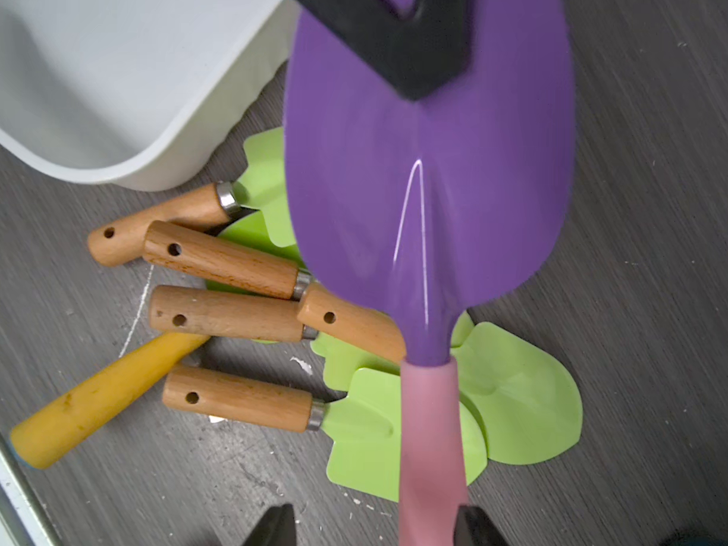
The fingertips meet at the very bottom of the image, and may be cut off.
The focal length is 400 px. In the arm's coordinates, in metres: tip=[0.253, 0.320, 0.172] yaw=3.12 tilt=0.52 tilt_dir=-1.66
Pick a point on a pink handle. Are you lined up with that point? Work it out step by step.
Pink handle: at (428, 495)
Spot straight below the gripper: (374, 403)
Offset right in the image: about 0.013 m
Offset up in the image: about 0.001 m
Image right, in the arm's axes = (cos(yaw), sin(yaw)) = (cos(3.12), sin(3.12)) = (-1.000, 0.022)
Image up, in the arm's axes = (-sin(yaw), cos(yaw)) = (-0.022, -1.000)
Move = offset right * image right + offset up * image up = 0.013 * (-1.000, 0.022) + 0.001 * (-0.022, -1.000) = (-0.013, -0.001) m
Goal = tip + move = (0.253, 0.320) + (-0.013, -0.001) = (0.240, 0.319) m
Length of the move = sqrt((-0.013)^2 + (-0.001)^2) = 0.013 m
Lined up (within 0.02 m)? 0.013 < 0.02, so yes
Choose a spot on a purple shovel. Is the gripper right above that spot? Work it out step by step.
Purple shovel: at (425, 185)
Spot straight below the gripper: (374, 403)
Offset right in the image: about 0.009 m
Offset up in the image: about 0.076 m
Image right, in the arm's axes = (cos(yaw), sin(yaw)) = (cos(3.12), sin(3.12)) = (-1.000, 0.022)
Image up, in the arm's axes = (-sin(yaw), cos(yaw)) = (-0.022, -1.000)
Move = offset right * image right + offset up * image up = 0.009 * (-1.000, 0.022) + 0.076 * (-0.022, -1.000) = (-0.011, -0.076) m
Goal = tip + move = (0.253, 0.320) + (-0.011, -0.076) = (0.242, 0.244) m
Length of the move = sqrt((-0.011)^2 + (-0.076)^2) = 0.077 m
Lined up (within 0.02 m)? 0.077 >= 0.02, so no
